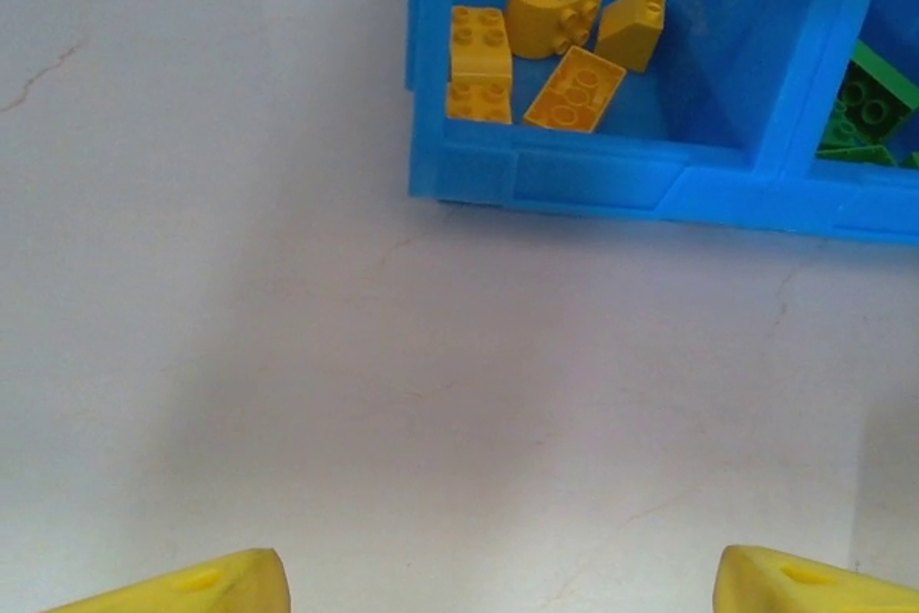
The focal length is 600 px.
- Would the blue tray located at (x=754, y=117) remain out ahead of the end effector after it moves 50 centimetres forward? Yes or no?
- No.
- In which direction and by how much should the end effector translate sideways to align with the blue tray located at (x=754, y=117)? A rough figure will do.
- 4 inches right.
